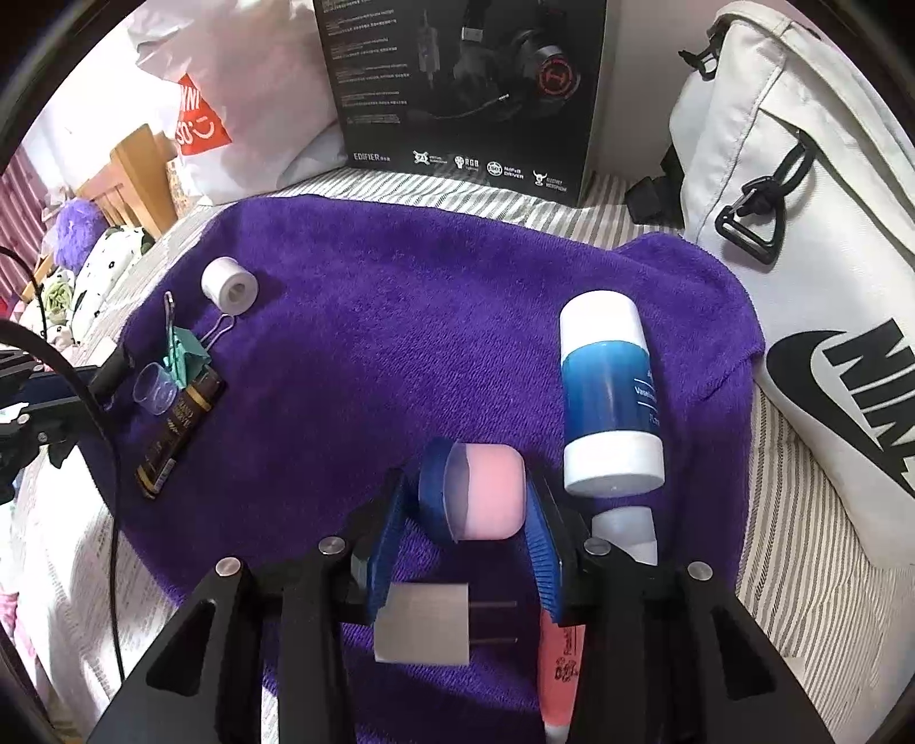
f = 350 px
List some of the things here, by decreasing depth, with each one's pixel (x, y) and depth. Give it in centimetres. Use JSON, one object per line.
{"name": "white tape roll", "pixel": [234, 289], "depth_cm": 16.9}
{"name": "blue and white bottle", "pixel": [613, 447], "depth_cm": 9.9}

